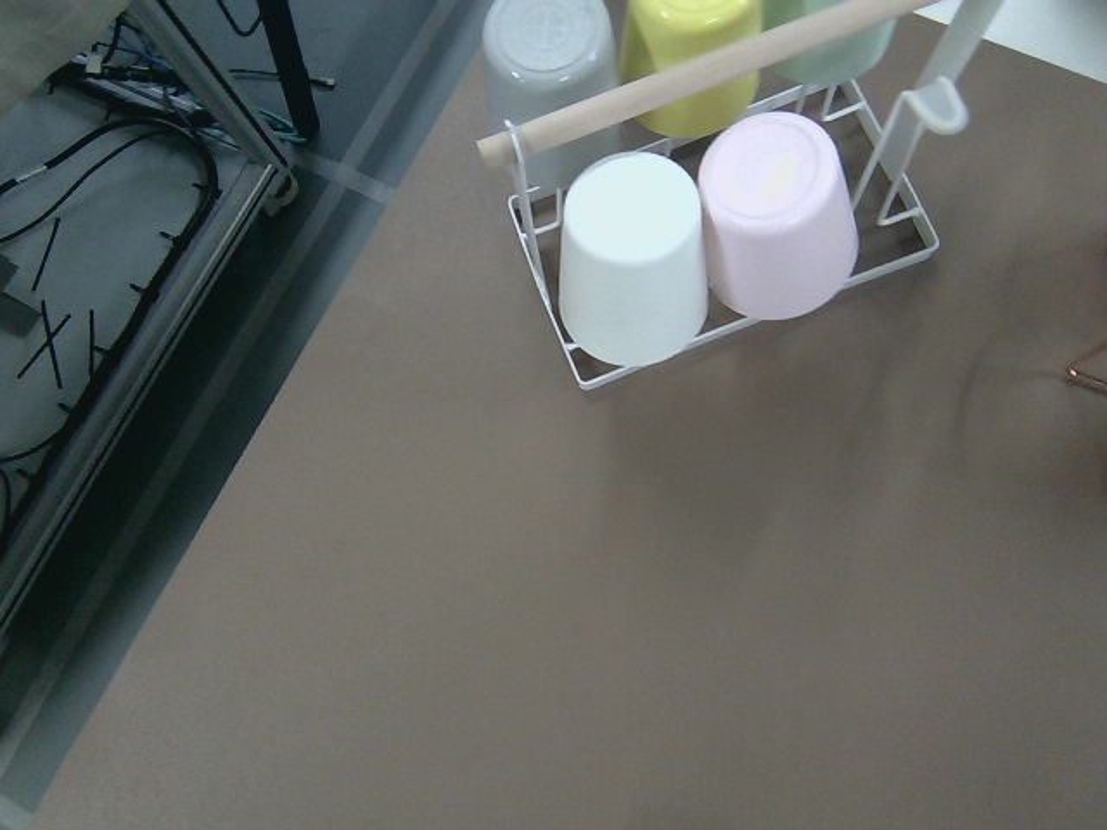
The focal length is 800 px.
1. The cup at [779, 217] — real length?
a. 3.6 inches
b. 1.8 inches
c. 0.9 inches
a
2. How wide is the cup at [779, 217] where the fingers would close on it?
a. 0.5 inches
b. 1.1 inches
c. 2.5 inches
c
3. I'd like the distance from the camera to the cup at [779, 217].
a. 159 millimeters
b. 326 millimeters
b
